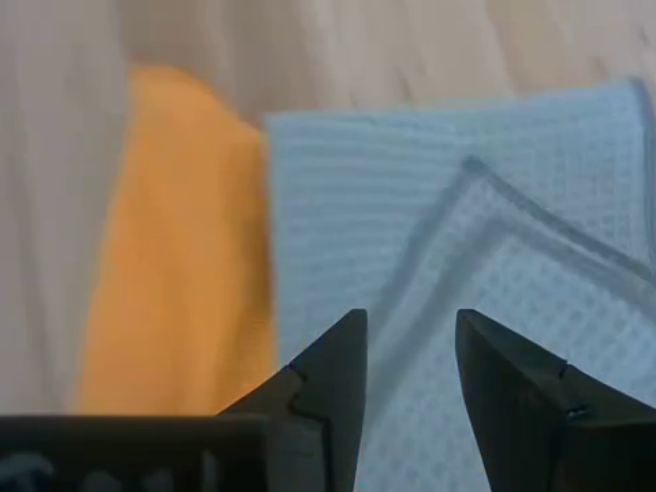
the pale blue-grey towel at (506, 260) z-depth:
191 millimetres
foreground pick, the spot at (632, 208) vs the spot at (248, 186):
the spot at (248, 186)
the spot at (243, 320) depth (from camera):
172 millimetres
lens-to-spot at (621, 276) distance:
193 millimetres
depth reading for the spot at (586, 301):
190 millimetres
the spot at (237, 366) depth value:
170 millimetres
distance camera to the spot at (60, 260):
180 millimetres
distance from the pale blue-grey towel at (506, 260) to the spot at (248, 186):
115 millimetres
